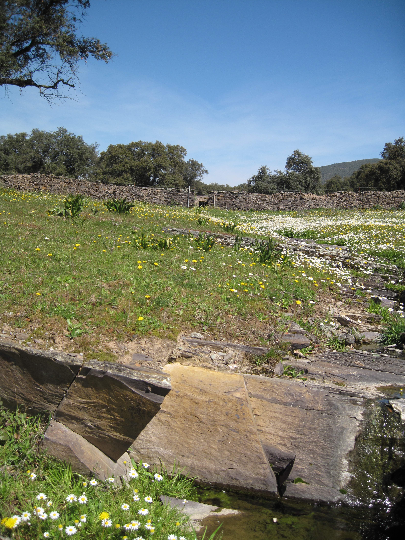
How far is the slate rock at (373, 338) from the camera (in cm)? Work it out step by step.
Edges: (361, 334), (382, 334)
True size ≈ 28.7 cm
Apparent size = 382 − 361 = 21 px
Focal length ≈ 330 px
Depth = focal length × true size ÷ apparent size = 330 × 28.7 ÷ 21 = 451.0 cm
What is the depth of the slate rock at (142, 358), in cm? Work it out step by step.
Edges: (132, 356), (152, 358)
True size ≈ 20.8 cm
Apparent size = √((152 − 132)² + (358 − 356)²) = 20 px
Depth = focal length × true size ÷ apparent size = 330 × 20.8 ÷ 20 = 343.2 cm
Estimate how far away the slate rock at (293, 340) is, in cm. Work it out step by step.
Edges: (281, 339), (310, 341)
True size ≈ 36.2 cm
Apparent size = √((310 − 281)² + (341 − 339)²) = 29 px
Depth = focal length × true size ÷ apparent size = 330 × 36.2 ÷ 29 = 411.9 cm
